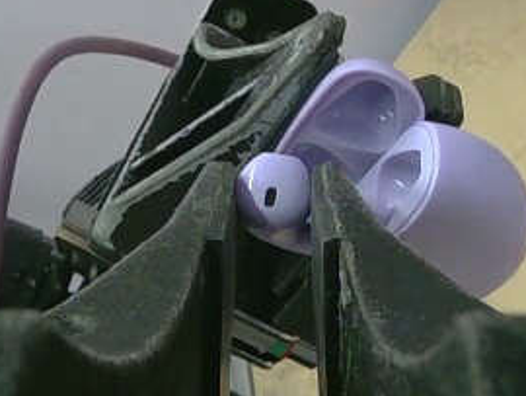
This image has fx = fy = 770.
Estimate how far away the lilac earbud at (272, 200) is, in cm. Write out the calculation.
True span ≈ 1.6 cm
Edges: (272, 153), (272, 237)
Apparent span = 237 - 153 = 84 px
Depth = focal length × true span / apparent span = 770 × 1.6 / 84 = 14.7 cm
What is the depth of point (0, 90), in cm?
69.0
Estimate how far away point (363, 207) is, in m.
0.113
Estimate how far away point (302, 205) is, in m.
0.141
